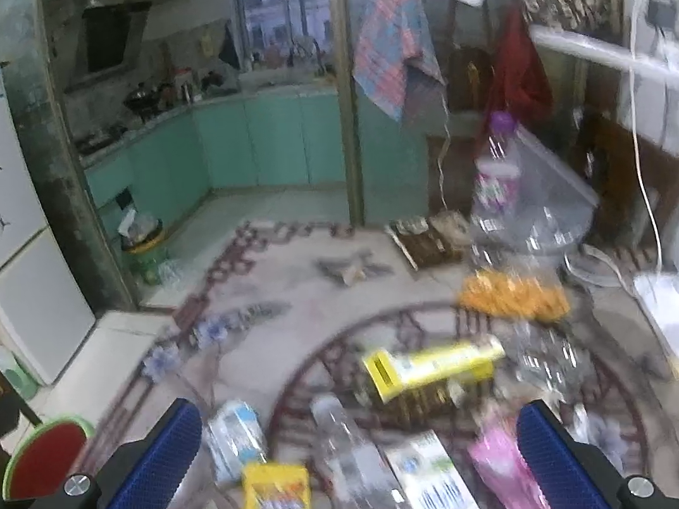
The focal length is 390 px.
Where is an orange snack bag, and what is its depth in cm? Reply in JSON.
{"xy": [511, 294], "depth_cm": 50.2}
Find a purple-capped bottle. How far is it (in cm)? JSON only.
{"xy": [498, 168], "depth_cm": 46.7}
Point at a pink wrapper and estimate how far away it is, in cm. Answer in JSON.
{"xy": [517, 497], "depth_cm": 29.0}
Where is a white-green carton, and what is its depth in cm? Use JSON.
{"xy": [438, 494], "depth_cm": 29.8}
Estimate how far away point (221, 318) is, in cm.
55.9
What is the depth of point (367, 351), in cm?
49.0
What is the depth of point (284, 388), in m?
0.451
